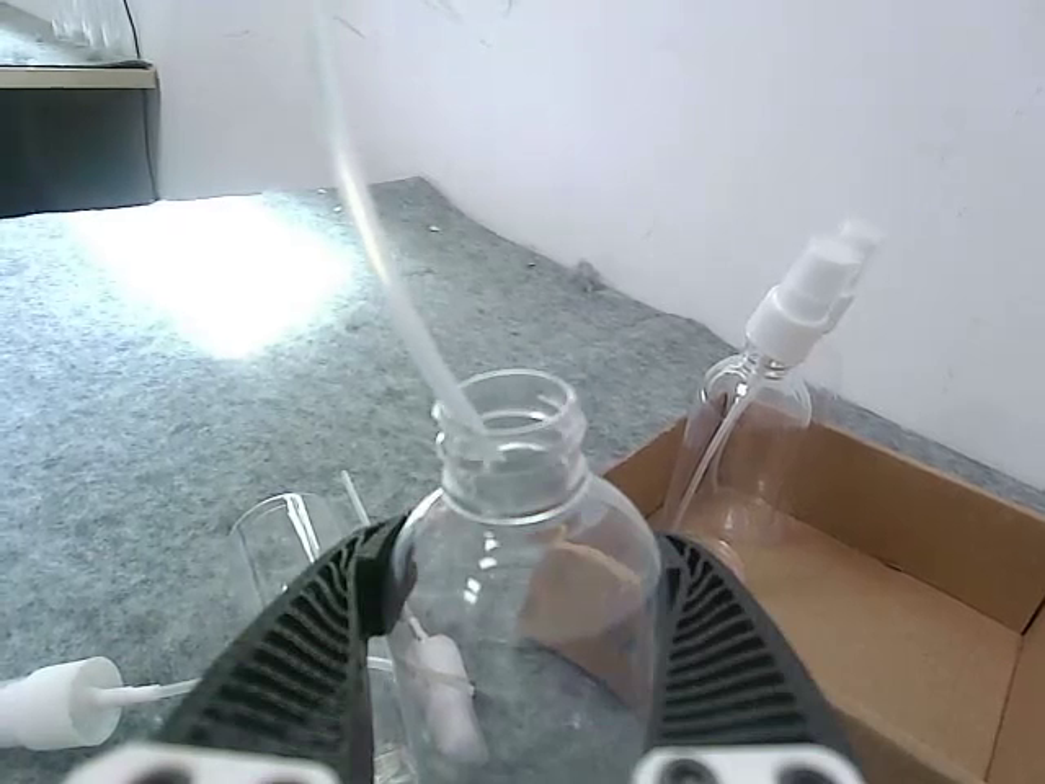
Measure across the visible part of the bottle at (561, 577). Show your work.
Actual span ≈ 4.2 cm
Edges: (392, 577), (658, 577)
Span in the image = 658 − 392 = 266 px
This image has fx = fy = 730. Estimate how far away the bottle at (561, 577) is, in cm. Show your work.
Depth = focal length × actual span / span in the image = 730 × 4.2 / 266 = 11.5 cm
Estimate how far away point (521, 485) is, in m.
0.107
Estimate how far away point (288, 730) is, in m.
0.084
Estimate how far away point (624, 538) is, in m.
0.113
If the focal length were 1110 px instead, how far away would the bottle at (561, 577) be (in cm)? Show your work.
Depth = focal length × actual span / span in the image = 1110 × 4.2 / 266 = 17.5 cm
